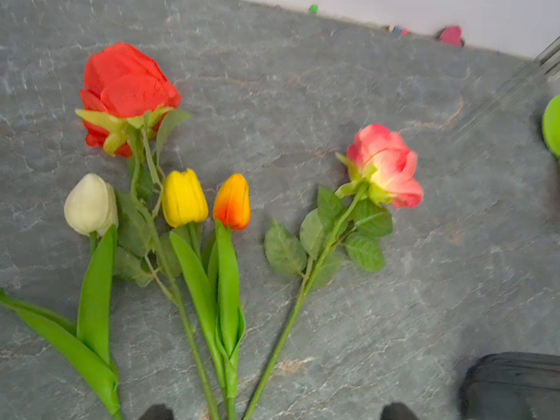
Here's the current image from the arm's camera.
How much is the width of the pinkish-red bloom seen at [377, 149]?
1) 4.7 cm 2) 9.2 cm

1) 4.7 cm

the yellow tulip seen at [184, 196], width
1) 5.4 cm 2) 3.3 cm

2) 3.3 cm

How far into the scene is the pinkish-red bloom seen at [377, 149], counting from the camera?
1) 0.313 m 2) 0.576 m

1) 0.313 m

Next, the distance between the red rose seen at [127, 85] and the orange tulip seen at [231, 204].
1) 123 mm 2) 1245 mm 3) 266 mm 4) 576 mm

1) 123 mm

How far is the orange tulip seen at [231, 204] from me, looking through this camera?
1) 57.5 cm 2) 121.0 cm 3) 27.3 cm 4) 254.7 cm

3) 27.3 cm

